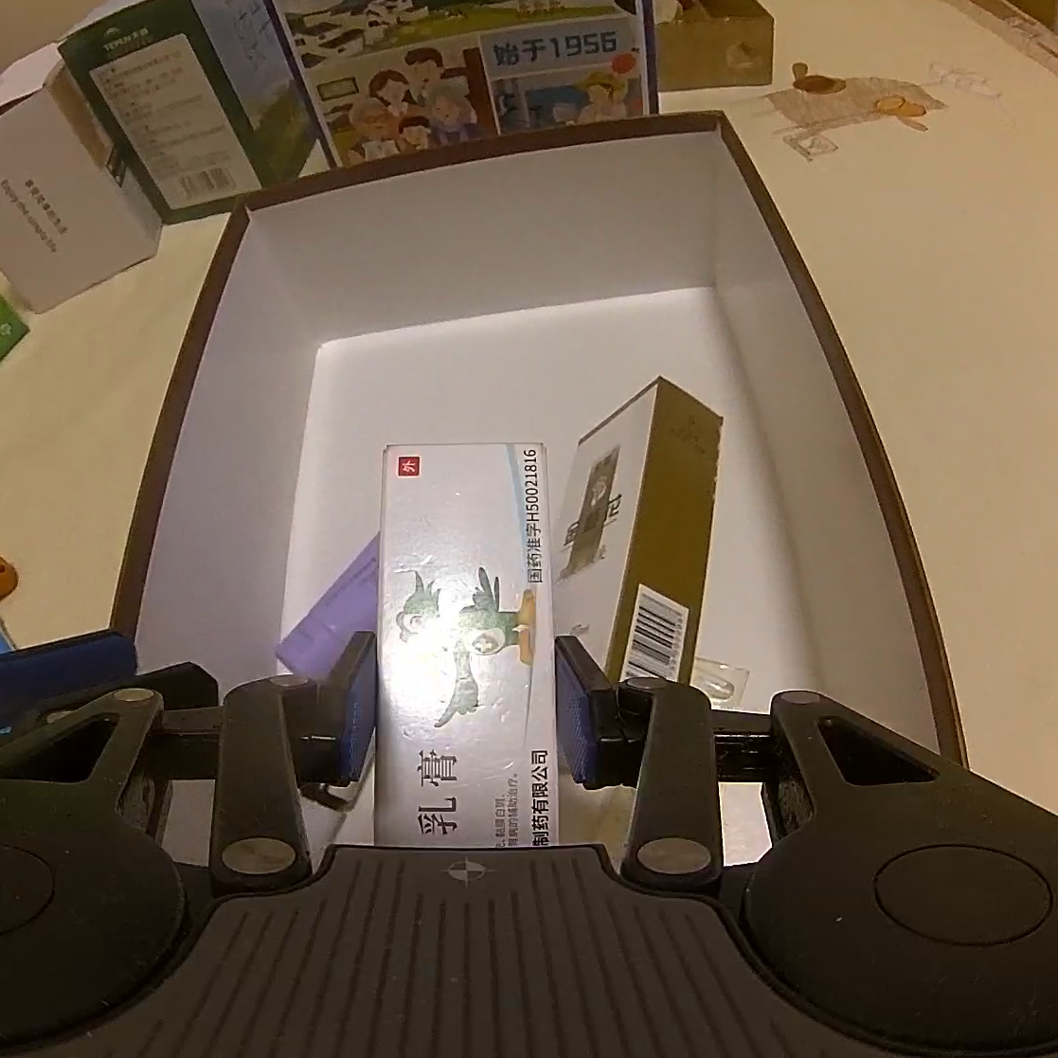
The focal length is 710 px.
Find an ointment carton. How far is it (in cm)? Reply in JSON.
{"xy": [463, 585], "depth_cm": 14.5}
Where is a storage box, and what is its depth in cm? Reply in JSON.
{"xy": [765, 245], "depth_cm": 26.5}
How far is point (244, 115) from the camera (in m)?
0.460
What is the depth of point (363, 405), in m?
0.392
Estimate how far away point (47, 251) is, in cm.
49.4
